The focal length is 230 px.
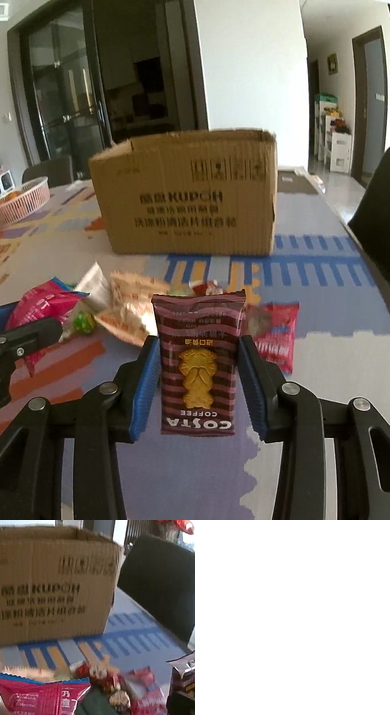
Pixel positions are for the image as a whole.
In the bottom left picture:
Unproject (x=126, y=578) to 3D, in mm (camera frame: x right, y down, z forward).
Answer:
(124, -164, 940)

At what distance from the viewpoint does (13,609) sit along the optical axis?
0.898 feet

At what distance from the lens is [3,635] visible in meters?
0.286

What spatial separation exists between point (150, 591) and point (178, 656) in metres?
0.508

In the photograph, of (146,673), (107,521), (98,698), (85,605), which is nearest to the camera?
(98,698)

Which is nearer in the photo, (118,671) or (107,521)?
(118,671)

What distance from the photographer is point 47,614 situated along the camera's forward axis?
0.302 m

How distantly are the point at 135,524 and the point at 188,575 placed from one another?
2.059m

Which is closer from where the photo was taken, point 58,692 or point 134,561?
point 58,692

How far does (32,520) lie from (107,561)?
4.204 ft

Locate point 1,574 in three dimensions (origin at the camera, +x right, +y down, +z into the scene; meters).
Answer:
(-0.107, -0.053, 0.242)

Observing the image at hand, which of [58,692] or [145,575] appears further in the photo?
[145,575]

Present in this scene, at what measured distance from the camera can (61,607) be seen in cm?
30.7

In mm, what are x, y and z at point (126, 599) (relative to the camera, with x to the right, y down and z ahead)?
(70, -43, 533)

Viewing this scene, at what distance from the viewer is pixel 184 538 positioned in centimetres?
305.4

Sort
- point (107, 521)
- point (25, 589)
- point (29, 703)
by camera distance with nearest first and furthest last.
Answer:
point (29, 703) < point (25, 589) < point (107, 521)

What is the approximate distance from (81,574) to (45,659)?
125 mm

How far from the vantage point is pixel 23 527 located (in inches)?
14.12

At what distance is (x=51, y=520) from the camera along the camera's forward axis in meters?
1.436

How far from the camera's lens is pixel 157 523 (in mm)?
2661

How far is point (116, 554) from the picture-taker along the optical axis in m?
0.301

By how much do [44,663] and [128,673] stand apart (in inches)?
4.47

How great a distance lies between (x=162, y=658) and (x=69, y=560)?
21.3 cm
